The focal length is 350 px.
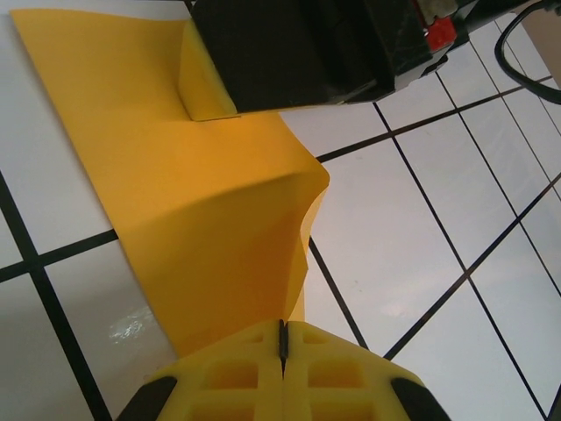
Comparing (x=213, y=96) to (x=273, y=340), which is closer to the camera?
(x=273, y=340)

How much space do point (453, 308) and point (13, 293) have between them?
20.6 cm

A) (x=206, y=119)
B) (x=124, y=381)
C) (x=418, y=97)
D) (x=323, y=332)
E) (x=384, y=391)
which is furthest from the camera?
(x=418, y=97)

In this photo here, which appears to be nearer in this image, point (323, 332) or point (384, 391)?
point (384, 391)

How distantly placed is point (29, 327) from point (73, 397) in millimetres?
24

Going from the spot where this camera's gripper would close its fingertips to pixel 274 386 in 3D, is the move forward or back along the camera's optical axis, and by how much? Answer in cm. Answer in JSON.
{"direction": "back", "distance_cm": 3.3}

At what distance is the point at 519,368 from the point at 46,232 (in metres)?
0.261

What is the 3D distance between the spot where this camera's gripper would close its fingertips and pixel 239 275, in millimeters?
48

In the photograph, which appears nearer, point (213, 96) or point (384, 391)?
point (384, 391)

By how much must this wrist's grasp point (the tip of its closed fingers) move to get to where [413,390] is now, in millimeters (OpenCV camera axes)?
(22, -3, -34)

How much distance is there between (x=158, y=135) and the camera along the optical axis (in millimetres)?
138

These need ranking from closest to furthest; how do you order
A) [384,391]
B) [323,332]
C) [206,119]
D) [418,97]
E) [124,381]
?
[384,391]
[323,332]
[124,381]
[206,119]
[418,97]

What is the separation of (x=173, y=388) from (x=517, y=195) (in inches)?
12.59

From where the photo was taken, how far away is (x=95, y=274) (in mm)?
112

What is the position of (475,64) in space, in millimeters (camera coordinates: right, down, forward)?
(191, -144, 333)

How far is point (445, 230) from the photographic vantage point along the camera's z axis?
0.719 ft

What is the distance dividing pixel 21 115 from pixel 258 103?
8.0 cm

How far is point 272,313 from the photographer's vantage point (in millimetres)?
140

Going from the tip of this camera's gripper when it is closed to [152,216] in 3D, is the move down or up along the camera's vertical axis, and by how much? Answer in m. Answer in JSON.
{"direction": "up", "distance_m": 0.033}

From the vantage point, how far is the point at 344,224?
175mm

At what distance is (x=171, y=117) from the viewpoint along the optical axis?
143 mm

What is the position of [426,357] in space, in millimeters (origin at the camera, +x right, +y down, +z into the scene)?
(75, 74, 175)

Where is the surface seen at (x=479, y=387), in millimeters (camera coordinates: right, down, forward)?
(110, 96, 188)

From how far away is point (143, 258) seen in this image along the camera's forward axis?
4.76 inches

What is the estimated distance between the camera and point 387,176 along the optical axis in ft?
0.678

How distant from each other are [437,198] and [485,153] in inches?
3.73

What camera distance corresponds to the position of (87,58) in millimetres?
132
